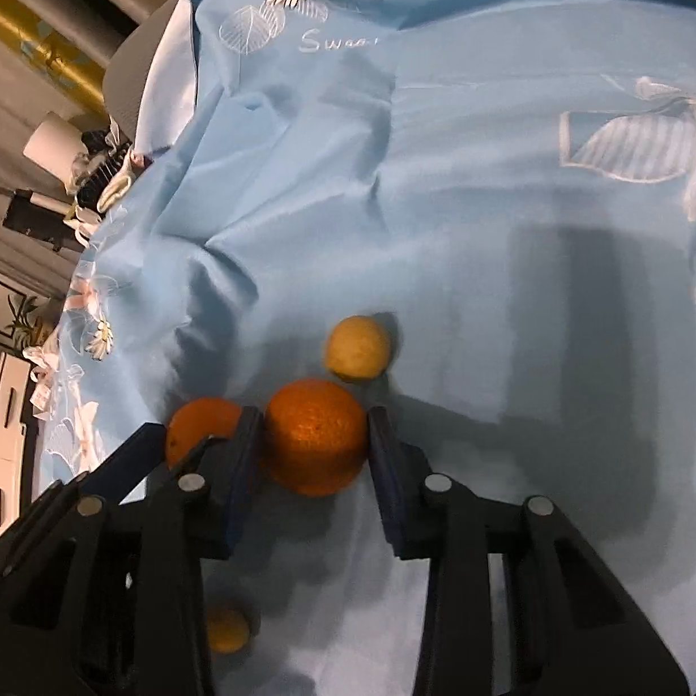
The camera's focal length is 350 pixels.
(1) the yellow-green fruit at (358, 349) how wide
I need it in metres. Just the number.
Solution: 0.025
